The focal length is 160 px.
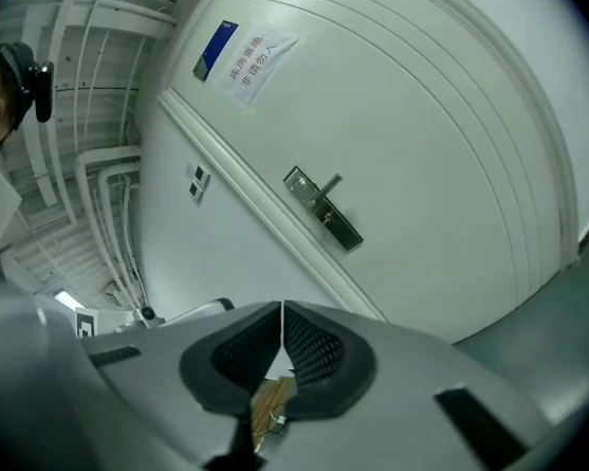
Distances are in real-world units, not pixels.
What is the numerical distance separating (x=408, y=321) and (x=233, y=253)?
0.907m

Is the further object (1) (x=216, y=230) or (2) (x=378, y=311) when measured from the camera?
(1) (x=216, y=230)

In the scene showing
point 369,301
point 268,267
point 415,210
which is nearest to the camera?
point 415,210

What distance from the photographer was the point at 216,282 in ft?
3.362

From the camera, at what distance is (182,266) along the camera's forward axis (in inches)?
46.51

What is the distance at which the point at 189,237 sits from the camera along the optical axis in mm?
947

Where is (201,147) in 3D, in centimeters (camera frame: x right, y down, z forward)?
(-41.2, -38.8, 58.1)

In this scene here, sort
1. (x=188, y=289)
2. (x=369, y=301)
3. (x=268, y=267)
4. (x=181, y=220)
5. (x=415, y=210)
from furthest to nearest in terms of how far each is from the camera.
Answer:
1. (x=188, y=289)
2. (x=181, y=220)
3. (x=268, y=267)
4. (x=369, y=301)
5. (x=415, y=210)

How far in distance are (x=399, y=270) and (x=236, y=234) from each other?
0.707 m

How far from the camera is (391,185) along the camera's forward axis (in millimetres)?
418

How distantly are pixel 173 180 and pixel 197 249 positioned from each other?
47.0 cm

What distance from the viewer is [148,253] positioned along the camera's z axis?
5.123 ft

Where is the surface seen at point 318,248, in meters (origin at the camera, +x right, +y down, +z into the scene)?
(0.092, 0.049, 0.603)

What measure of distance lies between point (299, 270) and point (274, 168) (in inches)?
16.71

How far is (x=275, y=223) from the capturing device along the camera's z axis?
608mm

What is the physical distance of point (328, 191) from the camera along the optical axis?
0.439m

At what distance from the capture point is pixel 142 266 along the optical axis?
2.092m

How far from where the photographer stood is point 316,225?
1.863 feet

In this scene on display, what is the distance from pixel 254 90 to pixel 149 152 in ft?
3.231

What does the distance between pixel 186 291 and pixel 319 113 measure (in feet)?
5.920

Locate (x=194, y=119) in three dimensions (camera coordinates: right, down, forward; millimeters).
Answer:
(-465, -539, 550)

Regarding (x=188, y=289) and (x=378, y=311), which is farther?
(x=188, y=289)
